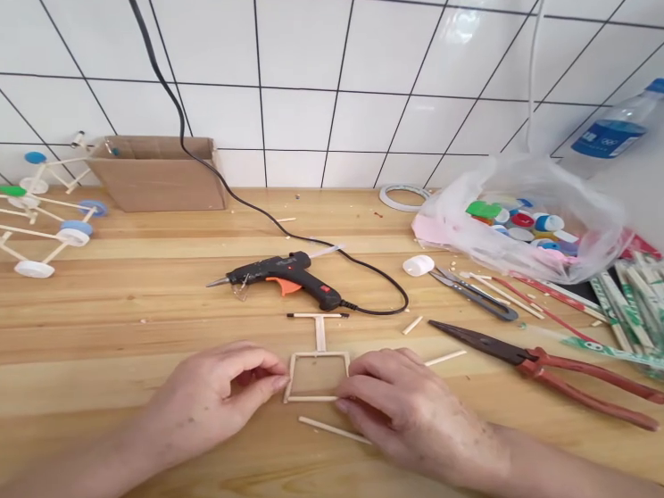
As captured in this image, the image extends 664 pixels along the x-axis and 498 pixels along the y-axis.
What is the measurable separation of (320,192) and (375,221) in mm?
125

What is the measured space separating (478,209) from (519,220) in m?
0.072

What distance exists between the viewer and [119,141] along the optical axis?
1.252 ft

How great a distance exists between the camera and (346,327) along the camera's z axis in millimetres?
292

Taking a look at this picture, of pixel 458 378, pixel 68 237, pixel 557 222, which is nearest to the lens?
pixel 458 378

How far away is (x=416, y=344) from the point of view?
0.936 ft

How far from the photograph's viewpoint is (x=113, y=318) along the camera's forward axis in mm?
269

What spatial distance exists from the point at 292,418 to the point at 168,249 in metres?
0.297

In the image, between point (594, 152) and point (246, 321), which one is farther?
point (594, 152)

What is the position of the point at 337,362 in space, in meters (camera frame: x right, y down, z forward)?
(0.006, 0.144, 0.258)

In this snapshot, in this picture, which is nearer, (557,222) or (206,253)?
(206,253)

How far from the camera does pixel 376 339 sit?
11.24 inches

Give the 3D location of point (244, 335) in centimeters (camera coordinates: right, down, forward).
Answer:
(-8.9, 11.8, 27.1)

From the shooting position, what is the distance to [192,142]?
0.403m

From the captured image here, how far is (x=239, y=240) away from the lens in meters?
0.384

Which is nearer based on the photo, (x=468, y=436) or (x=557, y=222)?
(x=468, y=436)

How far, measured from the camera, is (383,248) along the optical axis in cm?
40.6

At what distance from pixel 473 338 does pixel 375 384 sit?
0.495 feet

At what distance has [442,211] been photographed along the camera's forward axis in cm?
39.5

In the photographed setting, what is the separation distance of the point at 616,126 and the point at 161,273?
0.653 meters

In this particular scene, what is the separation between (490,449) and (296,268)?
250 mm

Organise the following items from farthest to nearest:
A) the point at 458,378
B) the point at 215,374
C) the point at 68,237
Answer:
the point at 68,237
the point at 458,378
the point at 215,374

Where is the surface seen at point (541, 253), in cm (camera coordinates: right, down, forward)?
(25.6, 0.9, 36.4)
